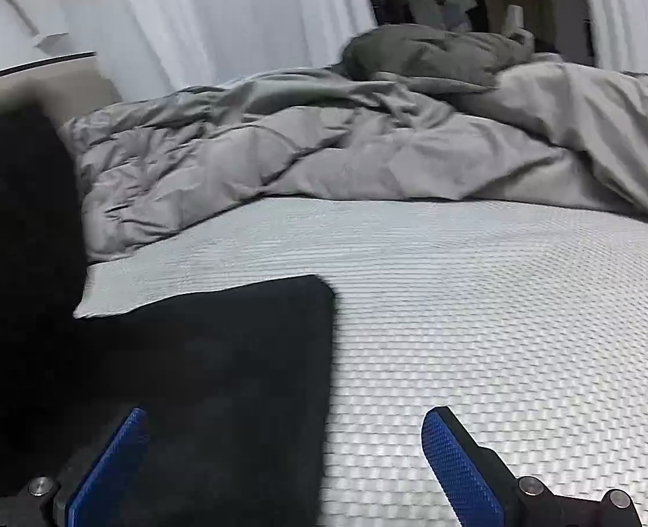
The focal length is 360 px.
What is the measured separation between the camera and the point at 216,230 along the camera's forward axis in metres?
0.557

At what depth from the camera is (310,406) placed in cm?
21.6

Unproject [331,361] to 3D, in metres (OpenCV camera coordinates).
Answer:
(0.006, 0.069, 0.252)

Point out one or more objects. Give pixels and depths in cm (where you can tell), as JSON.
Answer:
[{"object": "pants", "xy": [211, 408]}, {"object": "rumpled grey duvet", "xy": [386, 157], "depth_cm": 54.2}]

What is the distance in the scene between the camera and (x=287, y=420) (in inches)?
8.10

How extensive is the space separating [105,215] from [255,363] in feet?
1.817

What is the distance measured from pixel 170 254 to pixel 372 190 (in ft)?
1.059

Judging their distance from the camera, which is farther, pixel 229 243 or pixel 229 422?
pixel 229 243

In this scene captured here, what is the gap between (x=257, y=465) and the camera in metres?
0.177

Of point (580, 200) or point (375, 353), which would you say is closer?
point (375, 353)

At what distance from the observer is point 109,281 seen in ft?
1.593

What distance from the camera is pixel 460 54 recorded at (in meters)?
0.547

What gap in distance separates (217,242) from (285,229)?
0.341 feet

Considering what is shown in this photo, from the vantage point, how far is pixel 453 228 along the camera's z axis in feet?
1.351

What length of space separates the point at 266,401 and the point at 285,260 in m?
0.217

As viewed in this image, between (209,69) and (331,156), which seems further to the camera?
(209,69)

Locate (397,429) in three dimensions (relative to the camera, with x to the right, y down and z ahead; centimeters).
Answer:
(4.6, 9.7, 19.7)

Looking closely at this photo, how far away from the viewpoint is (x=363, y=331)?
0.279 m
